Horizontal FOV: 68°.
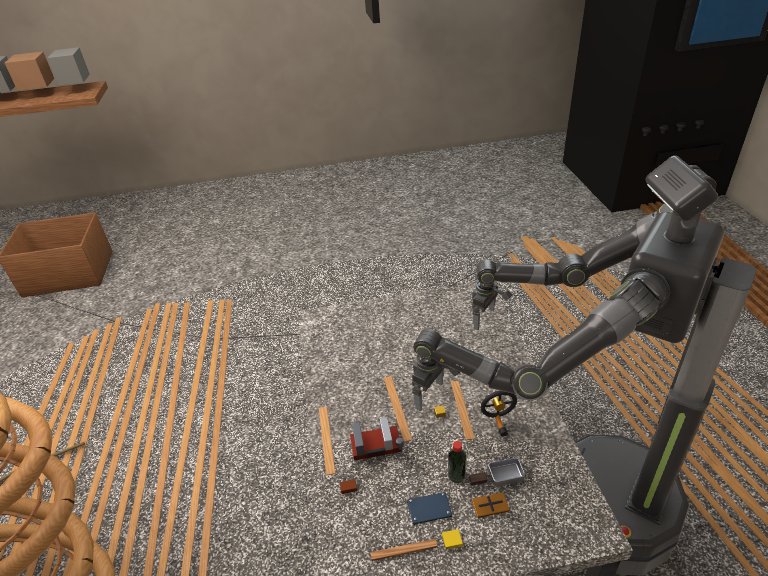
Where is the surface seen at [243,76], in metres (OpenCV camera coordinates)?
(-1.169, -1.760, 4.728)

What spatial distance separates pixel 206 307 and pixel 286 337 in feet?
2.197

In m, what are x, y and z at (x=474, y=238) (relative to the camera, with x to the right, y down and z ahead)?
(0.672, -0.367, 4.218)

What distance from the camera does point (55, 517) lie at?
6.342ft

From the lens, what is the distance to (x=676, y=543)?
86.43 inches

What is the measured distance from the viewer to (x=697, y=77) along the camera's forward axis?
380.4 centimetres

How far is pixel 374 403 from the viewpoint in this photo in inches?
80.24

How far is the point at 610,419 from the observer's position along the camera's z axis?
113.05 inches

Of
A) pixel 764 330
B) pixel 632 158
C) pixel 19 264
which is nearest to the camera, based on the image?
pixel 764 330

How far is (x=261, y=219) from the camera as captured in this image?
463.4 centimetres

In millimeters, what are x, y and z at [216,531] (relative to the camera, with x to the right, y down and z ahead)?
(-748, 1088, 2538)

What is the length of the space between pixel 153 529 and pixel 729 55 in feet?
14.404

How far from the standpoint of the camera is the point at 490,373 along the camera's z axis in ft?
5.001

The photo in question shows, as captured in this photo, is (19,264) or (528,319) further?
(19,264)

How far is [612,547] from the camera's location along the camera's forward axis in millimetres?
1581

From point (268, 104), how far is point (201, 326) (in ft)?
7.319

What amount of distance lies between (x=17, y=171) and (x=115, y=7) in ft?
5.555

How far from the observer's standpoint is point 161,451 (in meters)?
2.898

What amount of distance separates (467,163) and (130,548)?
3.982 m

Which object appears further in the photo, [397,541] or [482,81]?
[482,81]

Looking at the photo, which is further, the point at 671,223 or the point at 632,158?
the point at 632,158

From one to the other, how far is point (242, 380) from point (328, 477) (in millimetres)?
1568

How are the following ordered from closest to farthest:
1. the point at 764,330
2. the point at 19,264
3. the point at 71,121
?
the point at 764,330, the point at 19,264, the point at 71,121
